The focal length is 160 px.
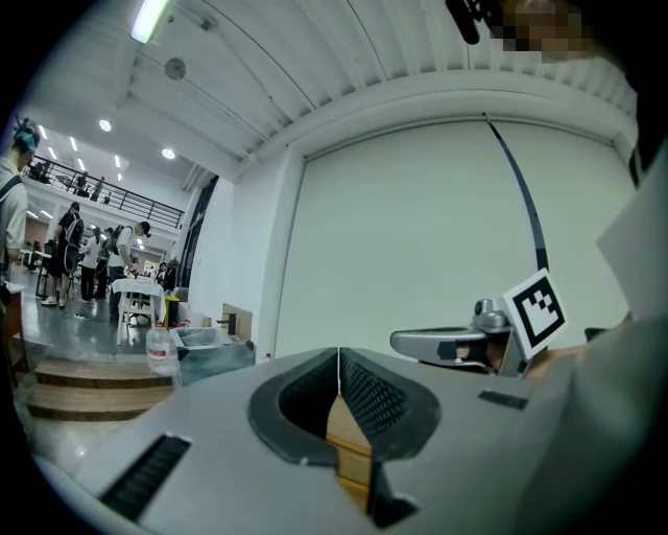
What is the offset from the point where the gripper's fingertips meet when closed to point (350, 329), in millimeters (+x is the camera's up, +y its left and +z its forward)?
(-332, -82, 824)

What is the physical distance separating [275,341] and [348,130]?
1.932m

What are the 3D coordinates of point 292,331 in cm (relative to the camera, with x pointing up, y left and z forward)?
(-48.6, 32.3, 111.7)

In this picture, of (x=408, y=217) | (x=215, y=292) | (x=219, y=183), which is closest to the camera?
(x=408, y=217)

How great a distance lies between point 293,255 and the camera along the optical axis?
1.275 m

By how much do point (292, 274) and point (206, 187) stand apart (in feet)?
21.192

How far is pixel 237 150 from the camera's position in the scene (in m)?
1.685

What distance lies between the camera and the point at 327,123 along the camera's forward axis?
116.5cm

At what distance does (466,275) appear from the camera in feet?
2.257

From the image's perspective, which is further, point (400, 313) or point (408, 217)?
point (408, 217)

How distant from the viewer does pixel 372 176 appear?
3.549 feet

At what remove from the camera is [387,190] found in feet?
3.272

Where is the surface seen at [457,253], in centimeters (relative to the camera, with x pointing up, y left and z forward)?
(7.6, -65.9, 72.7)

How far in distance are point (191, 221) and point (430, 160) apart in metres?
6.954

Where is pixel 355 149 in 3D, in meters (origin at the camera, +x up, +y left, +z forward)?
(1.055, -0.177, 1.218)

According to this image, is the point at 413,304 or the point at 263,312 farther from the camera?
the point at 263,312

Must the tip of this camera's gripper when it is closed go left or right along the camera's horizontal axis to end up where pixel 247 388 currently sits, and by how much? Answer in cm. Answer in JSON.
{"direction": "left", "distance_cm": 4.5}

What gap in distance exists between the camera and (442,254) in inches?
30.28

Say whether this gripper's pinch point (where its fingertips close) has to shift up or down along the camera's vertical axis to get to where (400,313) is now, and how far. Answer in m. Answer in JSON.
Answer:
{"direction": "down", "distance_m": 0.206}

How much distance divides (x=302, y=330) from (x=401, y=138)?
1.704 metres

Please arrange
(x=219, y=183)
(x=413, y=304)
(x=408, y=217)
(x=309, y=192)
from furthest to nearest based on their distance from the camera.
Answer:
(x=219, y=183) → (x=309, y=192) → (x=408, y=217) → (x=413, y=304)

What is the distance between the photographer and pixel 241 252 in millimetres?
1392

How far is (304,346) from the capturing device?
105.0 centimetres

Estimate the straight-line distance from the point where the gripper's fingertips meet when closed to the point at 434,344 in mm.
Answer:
108

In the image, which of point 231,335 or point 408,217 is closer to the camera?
point 408,217

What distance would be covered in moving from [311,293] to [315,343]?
35.3cm

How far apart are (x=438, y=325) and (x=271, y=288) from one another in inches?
45.21
